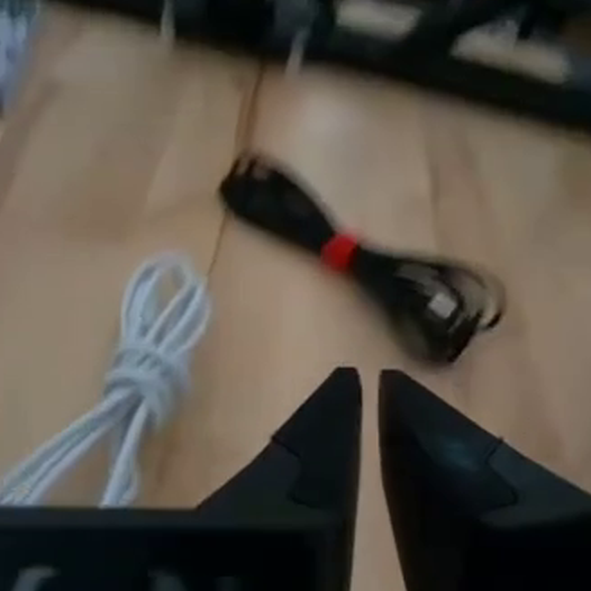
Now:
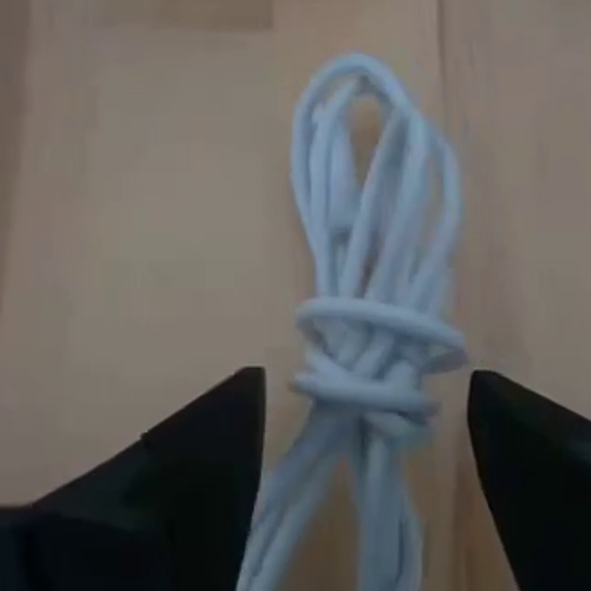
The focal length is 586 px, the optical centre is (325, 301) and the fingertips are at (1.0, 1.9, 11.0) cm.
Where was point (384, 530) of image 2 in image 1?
[131, 463]
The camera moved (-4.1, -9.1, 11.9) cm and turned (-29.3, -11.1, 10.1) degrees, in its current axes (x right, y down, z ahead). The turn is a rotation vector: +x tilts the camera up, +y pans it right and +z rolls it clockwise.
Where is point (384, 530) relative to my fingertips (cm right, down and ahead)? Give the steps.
In image 1: (131, 463)
Lens distortion: small
With the camera's turn undone = (131, 463) rotated by (29.3, 11.1, -10.1) degrees = (258, 177)
Parallax in y = 177 - 530 = -353 px
Pixels from centre = 177 - 301 = -124 px
Depth = (focal length * move down - pixels from centre * move ahead) / parallax = (586 * (-9.1) - (-124) * 11.9) / (-353) = (-5332.6 - (-1475.6)) / (-353) = -3857 / (-353) = 10.9 cm
Right of the camera = (x - centre x) * depth / focal length = (384 - 325) * 10.9 / 586 = 1.1 cm
Down from the camera = (y - centre y) * depth / focal length = (530 - 301) * 10.9 / 586 = 4.3 cm
From the fingertips = (right, down, depth) - fingertips = (1.1, 4.3, 10.9) - (1.0, 1.9, 11.0) = (0.1, 2.4, -0.1) cm
Between the fingers? no
